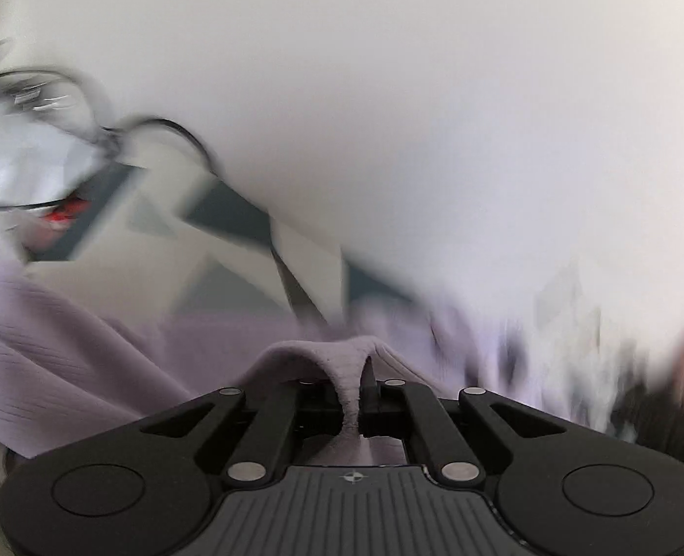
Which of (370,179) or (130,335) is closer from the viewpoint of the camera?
(130,335)

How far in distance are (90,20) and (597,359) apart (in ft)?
3.15

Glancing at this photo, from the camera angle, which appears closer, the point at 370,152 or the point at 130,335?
the point at 130,335

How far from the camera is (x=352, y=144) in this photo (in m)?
0.36

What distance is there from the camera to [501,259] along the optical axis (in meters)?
0.45

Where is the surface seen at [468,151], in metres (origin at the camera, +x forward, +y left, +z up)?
(0.359, -0.134, 0.135)

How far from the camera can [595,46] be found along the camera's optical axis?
257 millimetres

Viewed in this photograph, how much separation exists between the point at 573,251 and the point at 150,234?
0.51 metres

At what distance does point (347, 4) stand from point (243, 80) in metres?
0.13

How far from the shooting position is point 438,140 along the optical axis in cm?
35.4

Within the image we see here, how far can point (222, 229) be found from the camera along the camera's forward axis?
0.34 meters

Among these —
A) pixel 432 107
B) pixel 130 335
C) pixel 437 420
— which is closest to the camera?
pixel 437 420

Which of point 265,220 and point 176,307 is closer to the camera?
point 176,307

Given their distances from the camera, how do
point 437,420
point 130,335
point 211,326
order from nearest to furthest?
point 437,420, point 130,335, point 211,326

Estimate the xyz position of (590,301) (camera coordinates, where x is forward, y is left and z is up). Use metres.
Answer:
(0.487, -0.396, -0.038)

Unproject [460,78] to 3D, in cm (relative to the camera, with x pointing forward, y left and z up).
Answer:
(30.7, -11.5, 19.6)

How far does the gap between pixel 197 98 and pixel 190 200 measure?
0.11m

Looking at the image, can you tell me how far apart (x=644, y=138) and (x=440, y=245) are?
1.028 ft

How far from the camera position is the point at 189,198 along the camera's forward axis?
0.33 meters

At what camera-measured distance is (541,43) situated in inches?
10.62

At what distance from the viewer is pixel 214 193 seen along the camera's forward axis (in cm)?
35.7

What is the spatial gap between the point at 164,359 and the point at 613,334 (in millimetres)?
705

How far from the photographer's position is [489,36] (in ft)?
0.90
